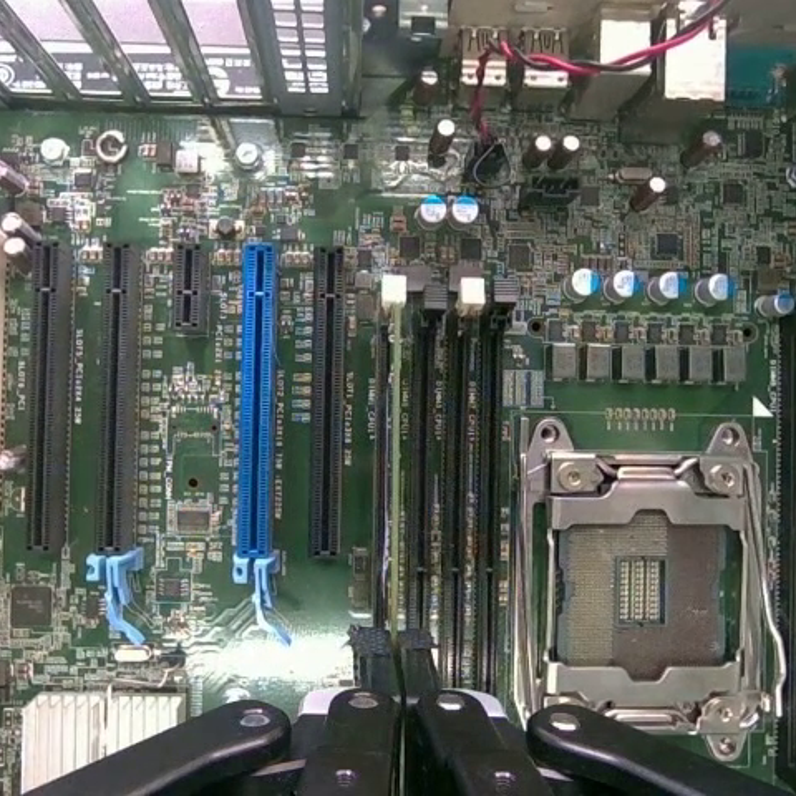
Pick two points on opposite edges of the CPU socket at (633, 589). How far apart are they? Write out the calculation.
True size ≈ 7.9 cm
Edges: (512, 586), (769, 593)
Apparent size = √((769 − 512)² + (593 − 586)²) = 257 px
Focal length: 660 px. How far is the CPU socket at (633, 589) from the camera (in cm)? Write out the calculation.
Distance from the camera = focal length × true size / apparent size = 660 × 7.9 / 257 = 20.3 cm
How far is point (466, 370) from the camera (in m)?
0.20
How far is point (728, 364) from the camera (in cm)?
19.9
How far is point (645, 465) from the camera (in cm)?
19.7
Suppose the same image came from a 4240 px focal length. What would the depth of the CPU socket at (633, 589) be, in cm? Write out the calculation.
Distance from the camera = focal length × true size / apparent size = 4240 × 7.9 / 257 = 130.3 cm
